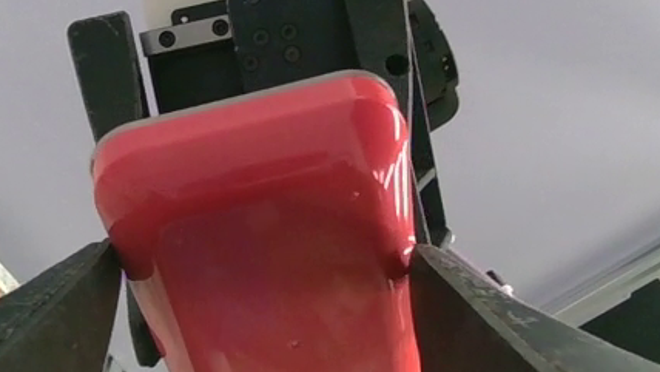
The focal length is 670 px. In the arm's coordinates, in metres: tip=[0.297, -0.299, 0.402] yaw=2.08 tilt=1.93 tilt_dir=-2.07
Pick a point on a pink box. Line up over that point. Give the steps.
Pink box: pixel (261, 260)
Going straight down, the gripper lands at: (240, 270)
Gap right in the picture ~ -0.001 m
Gap up in the picture ~ -0.004 m
Picture right, in the arm's axes = (cos(yaw), sin(yaw)) = (cos(2.08), sin(2.08)) = (-0.487, 0.873)
Picture up, in the arm's axes = (-sin(yaw), cos(yaw)) = (-0.873, -0.487)
Move = gap right * picture right + gap up * picture up = -0.001 * (-0.487, 0.873) + (-0.004) * (-0.873, -0.487) = (0.004, 0.001) m
Target = tip + move = (0.297, -0.299) + (0.004, 0.001) = (0.301, -0.298) m
Distance to move = sqrt(0.004**2 + 0.001**2) = 0.004 m
Lined up before the move (within 0.02 m)? 0.004 < 0.02, so yes
